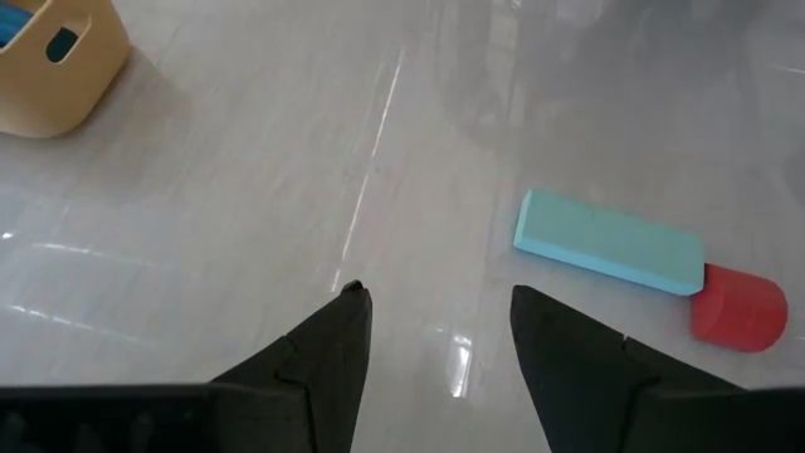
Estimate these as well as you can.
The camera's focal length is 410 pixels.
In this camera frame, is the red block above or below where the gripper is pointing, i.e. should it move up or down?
down

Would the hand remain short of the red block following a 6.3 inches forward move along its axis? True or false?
false

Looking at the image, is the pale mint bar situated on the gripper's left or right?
right

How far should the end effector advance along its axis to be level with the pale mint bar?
3.5 inches

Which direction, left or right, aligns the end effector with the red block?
right

